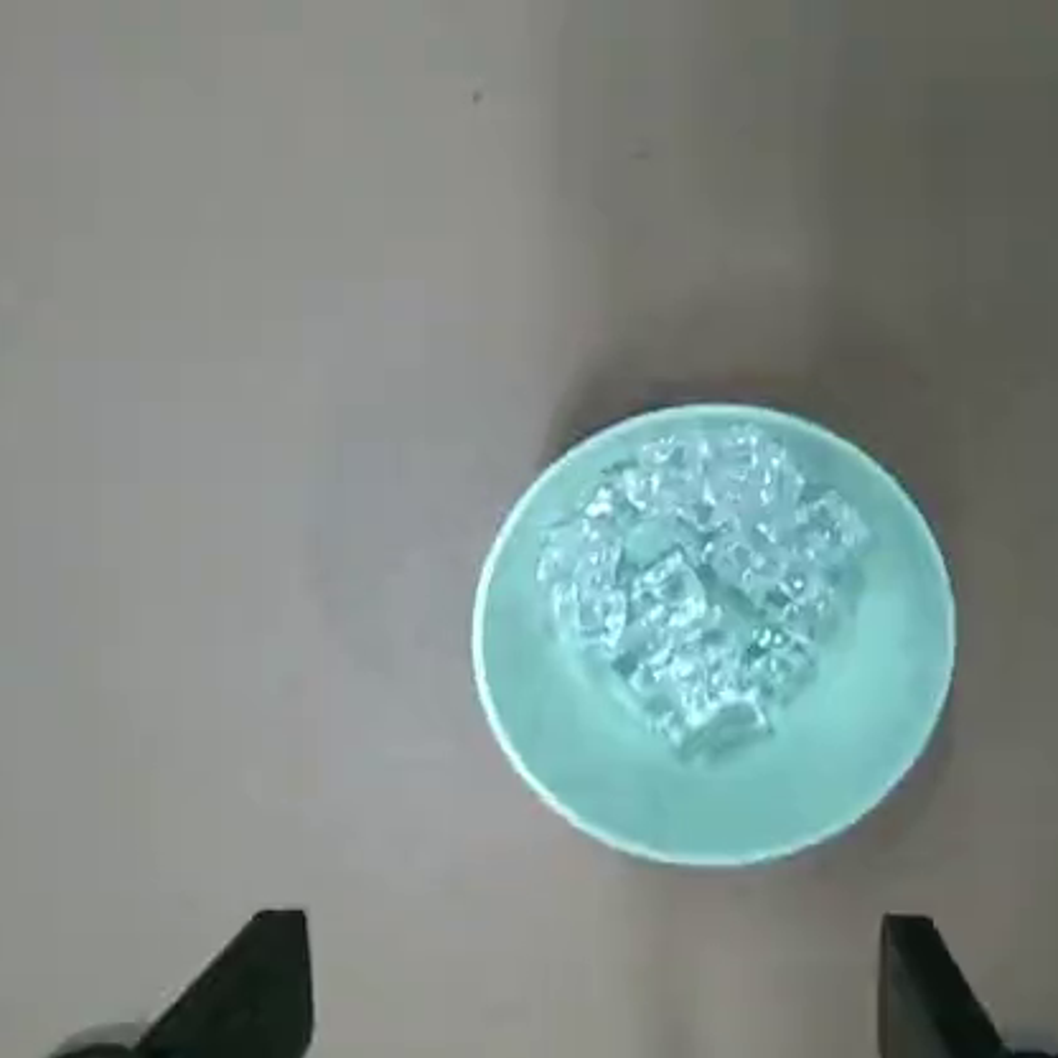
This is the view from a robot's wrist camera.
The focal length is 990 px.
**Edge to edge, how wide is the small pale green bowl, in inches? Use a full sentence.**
The small pale green bowl is approximately 5.3 in in width.

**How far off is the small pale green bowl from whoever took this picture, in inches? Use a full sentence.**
Relative to the camera, the small pale green bowl sits at a depth of 12.0 in.

